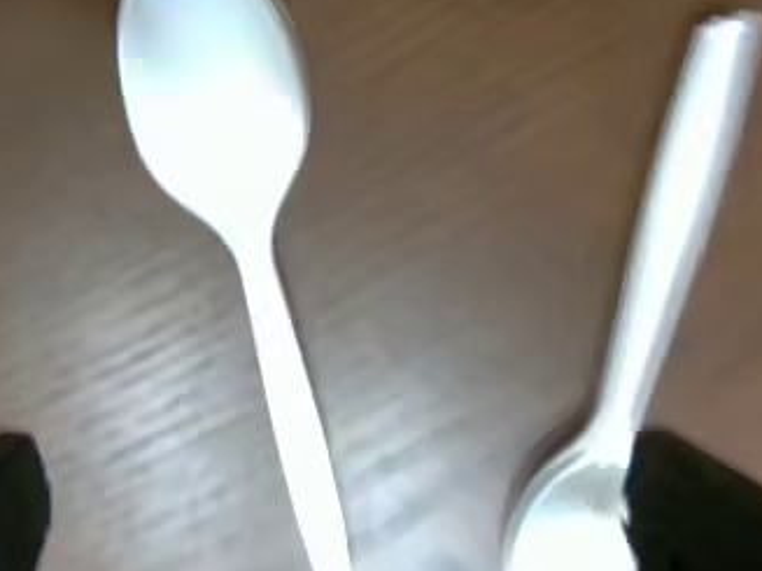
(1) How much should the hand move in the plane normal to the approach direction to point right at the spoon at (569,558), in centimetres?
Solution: 6.4 cm right; 9.1 cm down
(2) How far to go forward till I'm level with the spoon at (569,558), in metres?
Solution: About 0.069 m
